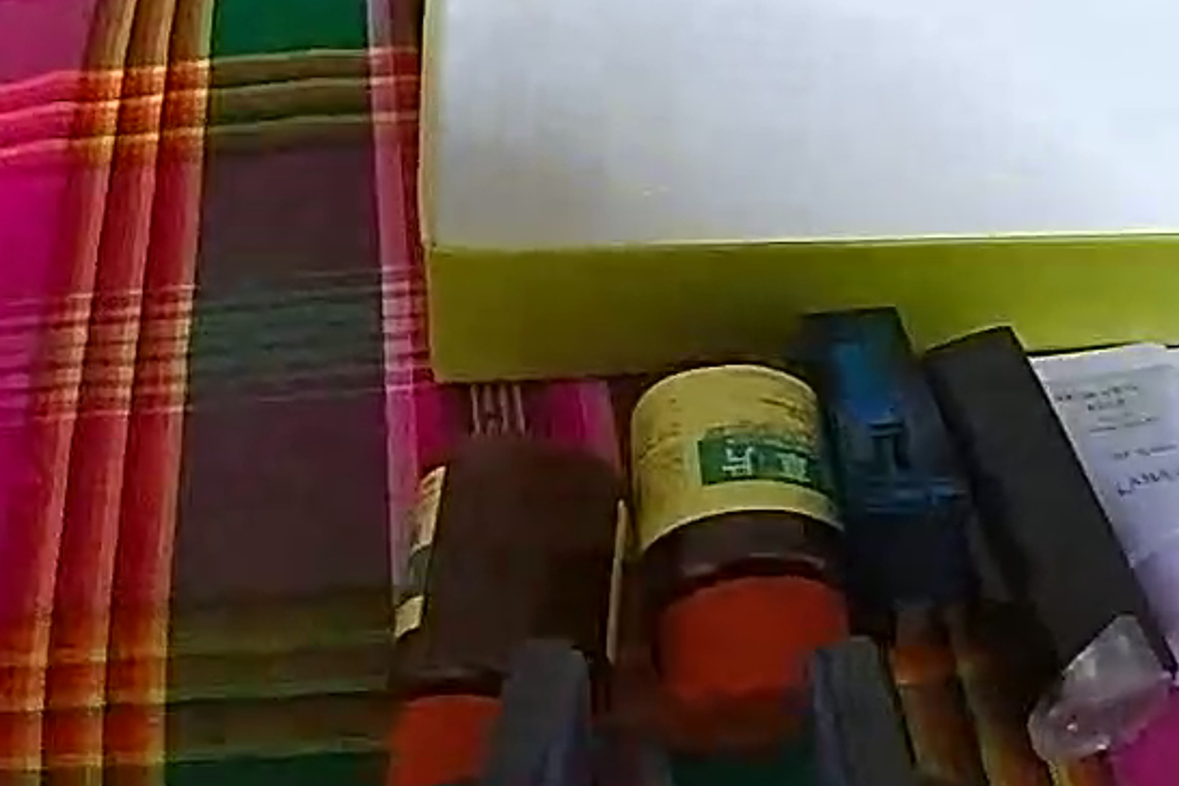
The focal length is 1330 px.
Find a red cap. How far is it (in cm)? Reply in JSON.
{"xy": [737, 642], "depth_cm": 17.6}
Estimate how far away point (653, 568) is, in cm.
18.7
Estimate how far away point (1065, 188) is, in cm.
27.4
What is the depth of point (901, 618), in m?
0.209
